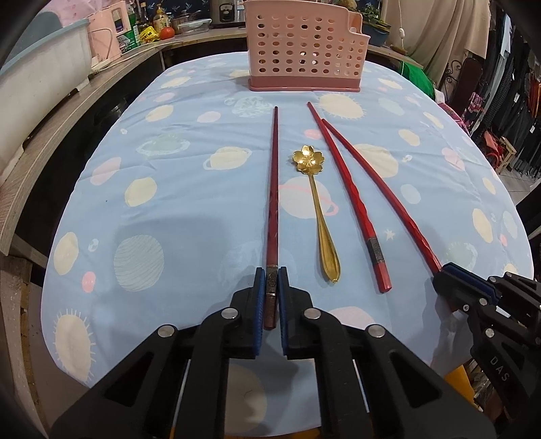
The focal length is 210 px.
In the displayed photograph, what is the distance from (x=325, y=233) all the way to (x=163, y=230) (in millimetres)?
121

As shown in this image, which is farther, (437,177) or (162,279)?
(437,177)

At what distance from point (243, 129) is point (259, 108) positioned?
0.169 ft

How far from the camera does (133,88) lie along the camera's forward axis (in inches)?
18.64

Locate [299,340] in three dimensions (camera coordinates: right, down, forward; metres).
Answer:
(0.011, 0.045, 0.067)

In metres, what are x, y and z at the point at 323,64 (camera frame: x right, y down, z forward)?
(0.077, -0.225, 0.235)

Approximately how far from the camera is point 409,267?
12.9cm

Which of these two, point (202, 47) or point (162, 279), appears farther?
point (202, 47)

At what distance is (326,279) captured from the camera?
12.7 centimetres

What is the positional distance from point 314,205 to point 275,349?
0.348 feet

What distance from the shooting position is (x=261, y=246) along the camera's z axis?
14.0cm

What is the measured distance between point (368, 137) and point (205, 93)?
0.798 ft

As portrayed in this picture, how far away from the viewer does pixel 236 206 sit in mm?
157

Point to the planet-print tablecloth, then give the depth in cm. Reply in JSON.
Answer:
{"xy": [168, 216], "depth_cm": 15.1}

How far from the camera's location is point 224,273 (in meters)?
0.13

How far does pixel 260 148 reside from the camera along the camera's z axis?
19.2 centimetres

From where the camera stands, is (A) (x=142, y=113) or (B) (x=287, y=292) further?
(A) (x=142, y=113)

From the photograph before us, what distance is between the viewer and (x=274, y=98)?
0.25m
